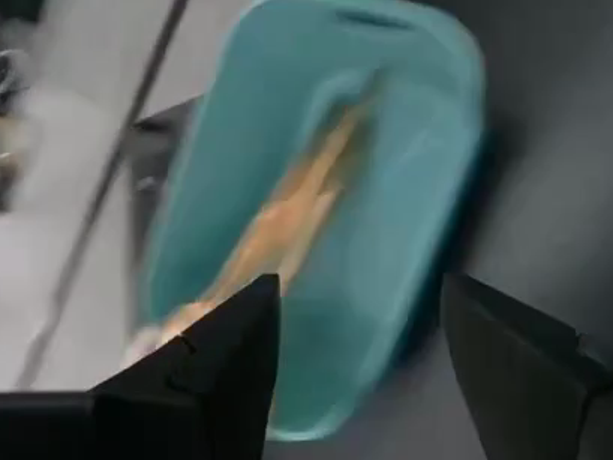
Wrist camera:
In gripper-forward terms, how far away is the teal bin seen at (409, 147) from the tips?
approximately 18.6 centimetres
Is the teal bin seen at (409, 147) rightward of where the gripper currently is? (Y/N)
Y
